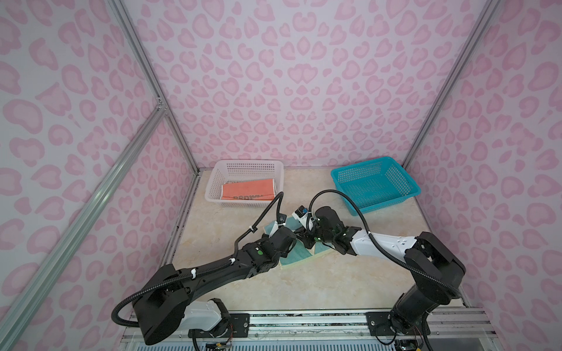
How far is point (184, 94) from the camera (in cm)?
93.9
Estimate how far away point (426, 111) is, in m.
1.01
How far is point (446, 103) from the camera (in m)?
0.94
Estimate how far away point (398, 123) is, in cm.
105.7
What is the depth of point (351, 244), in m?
0.64
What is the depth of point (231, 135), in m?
1.11
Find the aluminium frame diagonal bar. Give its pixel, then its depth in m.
(159, 110), 0.908 m
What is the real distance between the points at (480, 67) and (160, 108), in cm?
123.3
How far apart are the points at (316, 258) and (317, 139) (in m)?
0.59
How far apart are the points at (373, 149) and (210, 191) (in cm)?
86.5
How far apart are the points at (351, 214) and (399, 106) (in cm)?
53.8
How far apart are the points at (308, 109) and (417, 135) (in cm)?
57.3
